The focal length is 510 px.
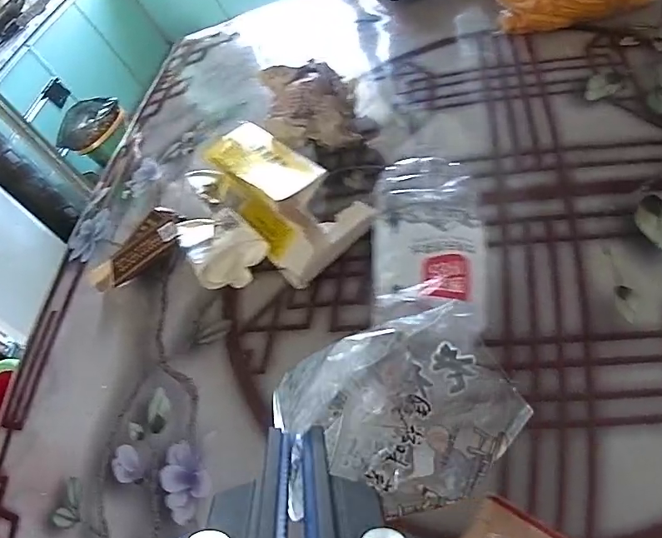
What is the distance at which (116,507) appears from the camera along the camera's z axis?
290mm

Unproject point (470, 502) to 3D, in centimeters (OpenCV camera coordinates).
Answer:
(6.8, 10.9, 21.9)

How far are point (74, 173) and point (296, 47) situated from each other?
5.170ft

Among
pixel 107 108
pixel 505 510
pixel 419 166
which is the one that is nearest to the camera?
pixel 505 510

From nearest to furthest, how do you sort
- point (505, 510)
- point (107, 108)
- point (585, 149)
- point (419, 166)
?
point (505, 510) < point (419, 166) < point (585, 149) < point (107, 108)

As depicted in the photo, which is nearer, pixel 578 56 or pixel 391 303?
pixel 391 303

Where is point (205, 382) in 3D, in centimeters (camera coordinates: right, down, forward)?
(-8.2, 7.3, 32.1)

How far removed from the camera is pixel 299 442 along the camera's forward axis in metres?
0.116

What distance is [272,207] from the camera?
0.327 metres

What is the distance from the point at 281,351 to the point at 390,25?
14.55 inches

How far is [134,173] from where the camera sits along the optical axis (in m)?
0.525

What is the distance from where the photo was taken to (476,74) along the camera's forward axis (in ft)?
1.296

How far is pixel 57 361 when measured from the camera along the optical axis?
0.399 meters

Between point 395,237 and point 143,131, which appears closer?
point 395,237

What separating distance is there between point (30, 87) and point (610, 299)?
228.6cm

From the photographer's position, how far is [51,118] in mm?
1939

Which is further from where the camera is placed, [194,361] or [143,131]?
[143,131]

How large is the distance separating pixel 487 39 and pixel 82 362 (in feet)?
1.484

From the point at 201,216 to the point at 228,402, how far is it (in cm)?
18.2

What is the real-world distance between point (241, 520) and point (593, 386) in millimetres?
204

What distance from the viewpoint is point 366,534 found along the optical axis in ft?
0.259

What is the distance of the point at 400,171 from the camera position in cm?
27.0

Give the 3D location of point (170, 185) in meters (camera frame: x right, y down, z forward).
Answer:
(-0.155, -0.083, 0.477)
